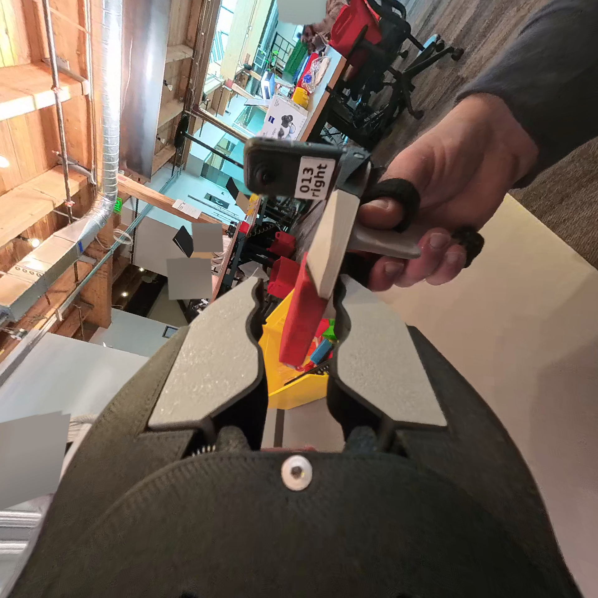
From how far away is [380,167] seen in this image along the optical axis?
217 millimetres

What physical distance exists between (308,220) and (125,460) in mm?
3699

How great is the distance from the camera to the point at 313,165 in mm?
215

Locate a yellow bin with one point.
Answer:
(281,388)

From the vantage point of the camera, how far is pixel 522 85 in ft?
0.53

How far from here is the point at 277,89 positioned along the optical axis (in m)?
1.44

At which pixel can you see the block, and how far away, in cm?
(301, 317), 12.7 cm

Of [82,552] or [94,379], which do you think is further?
[94,379]

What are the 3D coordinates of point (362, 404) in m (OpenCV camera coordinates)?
(0.017, 0.028, 0.065)

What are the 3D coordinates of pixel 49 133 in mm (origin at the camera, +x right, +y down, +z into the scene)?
(-3281, -2178, 3302)

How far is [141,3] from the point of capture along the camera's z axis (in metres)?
2.77

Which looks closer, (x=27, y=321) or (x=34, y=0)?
(x=34, y=0)

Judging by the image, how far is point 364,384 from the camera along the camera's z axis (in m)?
0.07

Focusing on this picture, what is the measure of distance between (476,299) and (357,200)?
233mm

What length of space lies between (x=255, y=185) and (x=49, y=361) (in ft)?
17.31

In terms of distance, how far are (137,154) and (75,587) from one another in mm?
5219

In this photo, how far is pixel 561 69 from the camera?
15.1 centimetres

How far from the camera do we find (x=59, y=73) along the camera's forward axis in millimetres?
2900

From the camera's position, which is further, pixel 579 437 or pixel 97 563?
pixel 579 437
